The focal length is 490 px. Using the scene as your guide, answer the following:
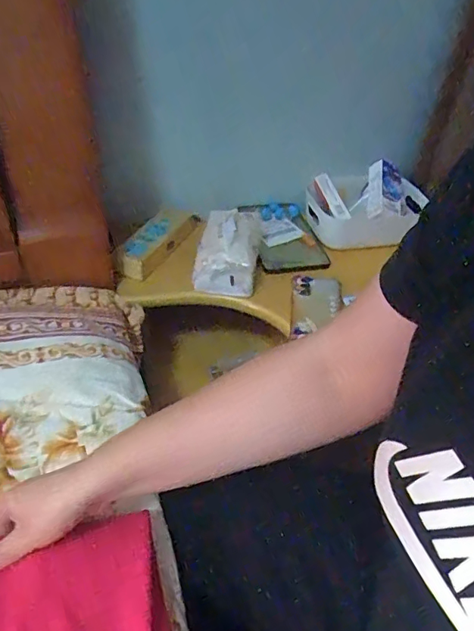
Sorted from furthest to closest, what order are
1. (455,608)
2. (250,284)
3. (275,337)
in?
1. (275,337)
2. (250,284)
3. (455,608)

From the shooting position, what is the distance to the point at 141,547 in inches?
16.28

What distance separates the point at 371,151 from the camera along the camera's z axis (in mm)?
1004

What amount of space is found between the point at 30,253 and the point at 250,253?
0.316 meters

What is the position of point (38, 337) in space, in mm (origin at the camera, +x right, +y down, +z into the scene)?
(-240, 27, 599)

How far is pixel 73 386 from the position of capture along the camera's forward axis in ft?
1.802

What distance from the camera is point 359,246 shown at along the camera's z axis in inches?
34.38

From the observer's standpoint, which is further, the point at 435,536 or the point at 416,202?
the point at 416,202

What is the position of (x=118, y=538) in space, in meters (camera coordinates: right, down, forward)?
(-0.099, 0.187, 0.414)

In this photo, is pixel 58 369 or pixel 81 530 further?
pixel 58 369

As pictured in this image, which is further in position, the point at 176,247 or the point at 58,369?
the point at 176,247

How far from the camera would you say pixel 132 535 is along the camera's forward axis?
0.416 metres

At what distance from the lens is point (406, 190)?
2.967 ft

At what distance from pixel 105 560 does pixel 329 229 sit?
645 millimetres

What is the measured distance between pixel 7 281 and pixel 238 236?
14.04 inches

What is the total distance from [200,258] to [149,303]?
4.52 inches

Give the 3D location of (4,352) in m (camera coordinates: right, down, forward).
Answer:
(-0.272, 0.044, 0.577)

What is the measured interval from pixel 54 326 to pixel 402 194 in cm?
63.3

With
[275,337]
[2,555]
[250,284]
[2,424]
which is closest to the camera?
[2,555]

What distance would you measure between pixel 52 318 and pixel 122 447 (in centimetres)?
30.8

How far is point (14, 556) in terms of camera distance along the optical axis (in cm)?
38.1

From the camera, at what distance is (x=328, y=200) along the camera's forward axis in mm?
879

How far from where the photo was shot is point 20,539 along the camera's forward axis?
15.11 inches
